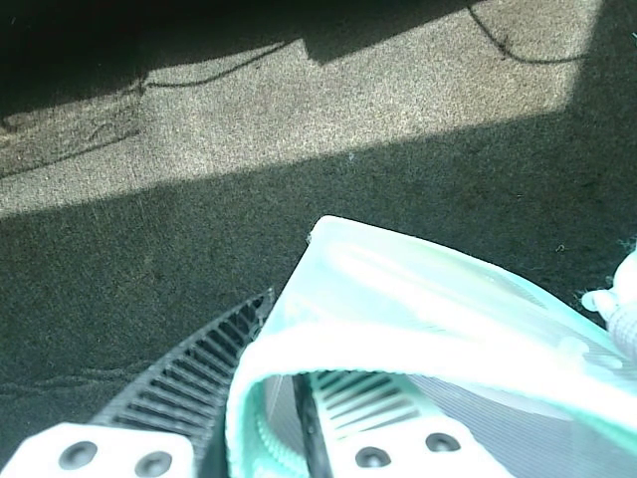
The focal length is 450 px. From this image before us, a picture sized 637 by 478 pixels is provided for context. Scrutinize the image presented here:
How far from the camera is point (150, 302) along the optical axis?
0.885ft

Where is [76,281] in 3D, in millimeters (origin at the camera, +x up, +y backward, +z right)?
(-29, -276, -144)

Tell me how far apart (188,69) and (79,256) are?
0.130 meters

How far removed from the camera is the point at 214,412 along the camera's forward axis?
8.9cm

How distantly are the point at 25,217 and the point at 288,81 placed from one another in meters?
0.181

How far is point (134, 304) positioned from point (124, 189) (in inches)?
2.70

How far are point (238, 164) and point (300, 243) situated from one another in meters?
0.057

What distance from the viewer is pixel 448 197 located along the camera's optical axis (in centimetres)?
24.3

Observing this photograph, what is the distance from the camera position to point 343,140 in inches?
9.78

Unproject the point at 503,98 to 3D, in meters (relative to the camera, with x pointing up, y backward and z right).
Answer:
(0.071, -0.235, 0.100)

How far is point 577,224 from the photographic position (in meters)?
0.236

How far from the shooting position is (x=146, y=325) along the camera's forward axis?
0.888 feet

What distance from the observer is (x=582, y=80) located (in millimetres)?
229

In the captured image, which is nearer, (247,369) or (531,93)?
(247,369)

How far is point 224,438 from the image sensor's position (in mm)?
92

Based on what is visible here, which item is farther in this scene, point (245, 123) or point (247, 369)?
point (245, 123)

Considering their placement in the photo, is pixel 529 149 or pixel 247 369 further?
pixel 529 149

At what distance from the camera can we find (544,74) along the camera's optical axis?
23.2 cm

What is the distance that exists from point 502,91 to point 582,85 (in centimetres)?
3.9

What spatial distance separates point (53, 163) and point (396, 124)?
205mm

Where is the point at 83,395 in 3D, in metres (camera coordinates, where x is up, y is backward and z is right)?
(-0.100, -0.280, -0.142)
